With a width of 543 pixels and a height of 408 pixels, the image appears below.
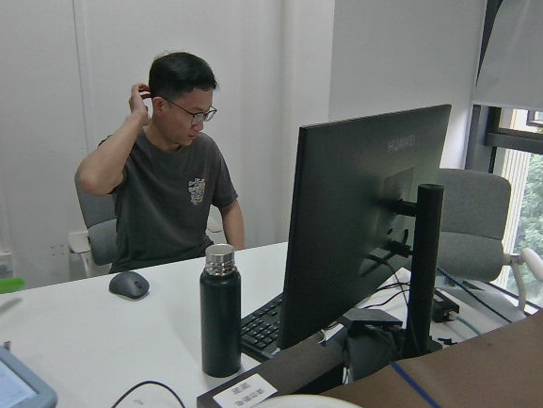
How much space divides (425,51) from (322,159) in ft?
5.929

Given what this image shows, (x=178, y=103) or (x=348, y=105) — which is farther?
(x=348, y=105)

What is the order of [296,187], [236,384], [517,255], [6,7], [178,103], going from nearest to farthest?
[296,187]
[236,384]
[178,103]
[517,255]
[6,7]

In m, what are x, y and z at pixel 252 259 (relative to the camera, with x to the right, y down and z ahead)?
(-0.052, 0.153, 1.205)

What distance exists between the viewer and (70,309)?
3.129 ft

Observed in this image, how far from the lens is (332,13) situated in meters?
1.800

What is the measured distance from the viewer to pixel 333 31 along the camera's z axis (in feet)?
5.956

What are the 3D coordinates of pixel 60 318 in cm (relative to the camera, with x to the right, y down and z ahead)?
(-44.5, 24.1, 92.2)

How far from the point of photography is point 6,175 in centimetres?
201.6

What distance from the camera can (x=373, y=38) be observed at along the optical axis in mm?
1914

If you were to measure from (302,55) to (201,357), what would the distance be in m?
1.599

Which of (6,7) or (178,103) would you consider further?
(6,7)

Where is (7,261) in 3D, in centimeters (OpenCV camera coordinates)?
(-127.0, 27.7, 209.2)

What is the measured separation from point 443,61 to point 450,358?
6.121 feet

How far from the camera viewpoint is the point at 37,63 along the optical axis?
195.3 centimetres

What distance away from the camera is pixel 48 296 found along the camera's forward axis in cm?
100.5

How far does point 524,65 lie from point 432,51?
1.474 feet

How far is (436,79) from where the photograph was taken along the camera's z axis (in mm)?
2160

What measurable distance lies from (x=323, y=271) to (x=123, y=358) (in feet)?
1.411

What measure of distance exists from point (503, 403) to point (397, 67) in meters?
1.734

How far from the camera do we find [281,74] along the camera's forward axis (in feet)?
7.074

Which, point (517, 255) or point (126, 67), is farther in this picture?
point (126, 67)

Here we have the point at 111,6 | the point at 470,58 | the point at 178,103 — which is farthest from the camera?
the point at 470,58
